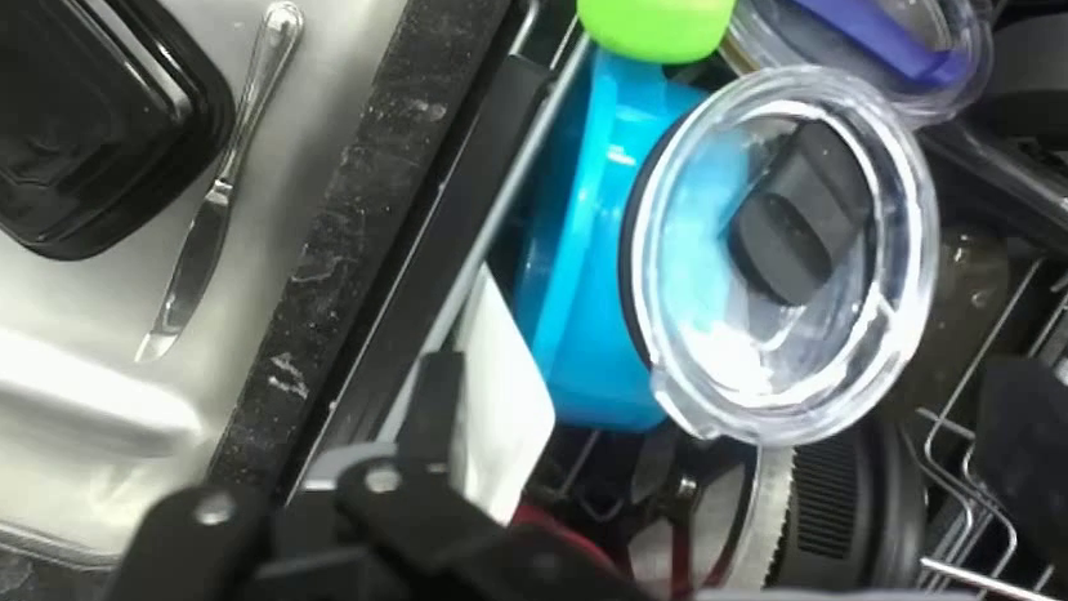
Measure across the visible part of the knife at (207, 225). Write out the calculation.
Real size: about 22.8 cm
Opposite edges: (157, 358), (291, 4)
Size in the image = sqrt((291 - 157)^2 + (358 - 4)^2) = 379 px
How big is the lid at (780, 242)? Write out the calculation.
Real size: about 8.9 cm
Opposite edges: (754, 442), (803, 66)
Size in the image = sqrt((803 - 754)^2 + (442 - 66)^2) = 379 px
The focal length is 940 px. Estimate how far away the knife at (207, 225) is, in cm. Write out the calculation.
Distance = focal length * real size / size in the image = 940 * 22.8 / 379 = 56.5 cm
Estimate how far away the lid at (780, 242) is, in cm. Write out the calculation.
Distance = focal length * real size / size in the image = 940 * 8.9 / 379 = 22.1 cm
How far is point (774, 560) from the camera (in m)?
0.254
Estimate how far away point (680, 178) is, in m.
0.215
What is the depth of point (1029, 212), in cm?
27.0
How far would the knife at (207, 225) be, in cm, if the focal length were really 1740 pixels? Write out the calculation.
Distance = focal length * real size / size in the image = 1740 * 22.8 / 379 = 104.7 cm
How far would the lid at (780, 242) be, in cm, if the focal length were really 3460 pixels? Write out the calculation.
Distance = focal length * real size / size in the image = 3460 * 8.9 / 379 = 81.3 cm
